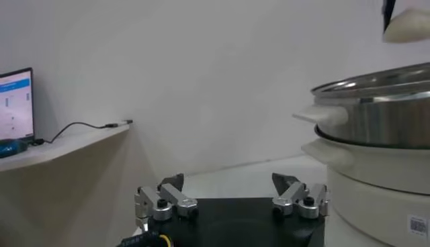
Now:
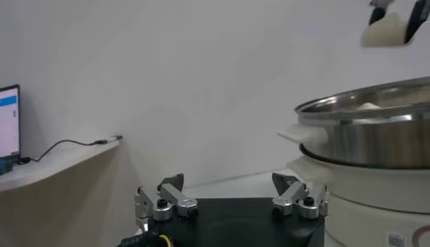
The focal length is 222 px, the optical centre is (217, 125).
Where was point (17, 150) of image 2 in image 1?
[31, 131]
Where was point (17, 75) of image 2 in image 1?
[28, 59]
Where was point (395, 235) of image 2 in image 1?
[418, 219]
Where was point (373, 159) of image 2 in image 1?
[396, 139]
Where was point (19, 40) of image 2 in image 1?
[31, 23]
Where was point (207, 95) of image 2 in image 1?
[218, 79]
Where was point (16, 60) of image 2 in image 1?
[28, 43]
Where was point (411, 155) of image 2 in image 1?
out of view
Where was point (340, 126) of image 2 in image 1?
[360, 105]
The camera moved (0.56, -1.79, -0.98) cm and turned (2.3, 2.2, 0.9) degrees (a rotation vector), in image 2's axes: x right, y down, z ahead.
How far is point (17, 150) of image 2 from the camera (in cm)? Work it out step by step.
Same point in image 1: (31, 131)
Lens distortion: small
With the camera's turn undone = (31, 131) rotated by (-2.3, -2.2, -0.9) degrees = (16, 143)
Shift in y = 143 − 150 = -7 px, too small to triangulate
Estimated depth ≈ 66.6 cm
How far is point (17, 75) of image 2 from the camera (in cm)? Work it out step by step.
Same point in image 1: (28, 59)
Lens distortion: small
With the camera's turn undone = (28, 59) rotated by (-2.3, -2.2, -0.9) degrees = (14, 70)
Shift in y = 70 − 75 = -5 px, too small to triangulate
Estimated depth ≈ 70.5 cm
